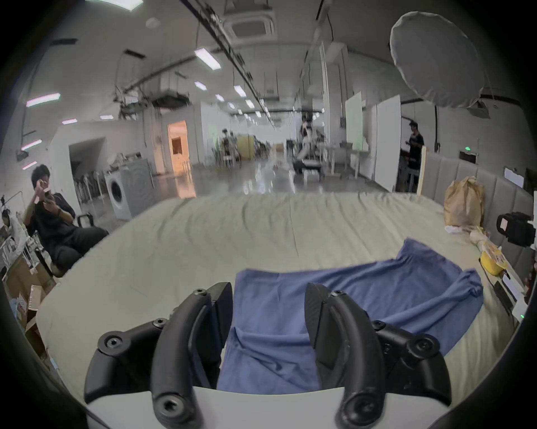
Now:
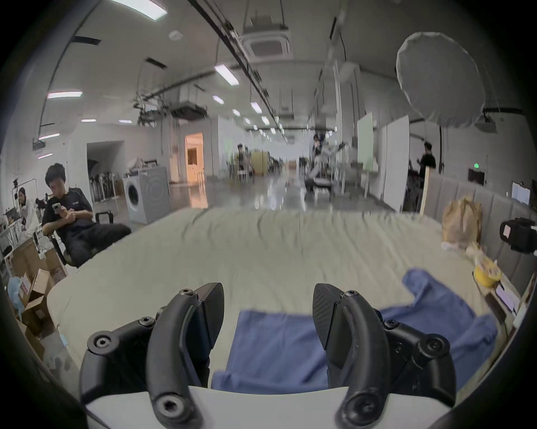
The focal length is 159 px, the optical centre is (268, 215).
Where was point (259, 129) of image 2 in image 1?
[244, 113]
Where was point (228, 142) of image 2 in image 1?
[212, 128]
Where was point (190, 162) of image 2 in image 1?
[175, 152]
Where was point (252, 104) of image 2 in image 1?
[236, 88]
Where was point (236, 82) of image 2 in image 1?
[218, 66]
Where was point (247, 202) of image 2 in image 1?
[235, 188]
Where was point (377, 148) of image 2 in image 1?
[367, 128]
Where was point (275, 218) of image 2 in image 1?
[261, 203]
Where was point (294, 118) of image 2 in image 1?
[279, 100]
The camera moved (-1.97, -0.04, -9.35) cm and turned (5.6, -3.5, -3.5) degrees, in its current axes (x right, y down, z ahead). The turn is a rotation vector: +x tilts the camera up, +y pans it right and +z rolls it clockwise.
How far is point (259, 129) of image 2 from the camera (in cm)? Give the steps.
In image 1: (244, 113)
Lens distortion: too large to triangulate
Depth ≈ 683.9 cm
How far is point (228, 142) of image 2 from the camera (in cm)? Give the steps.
In image 1: (212, 128)
Lens distortion: too large to triangulate
Depth ≈ 687.3 cm
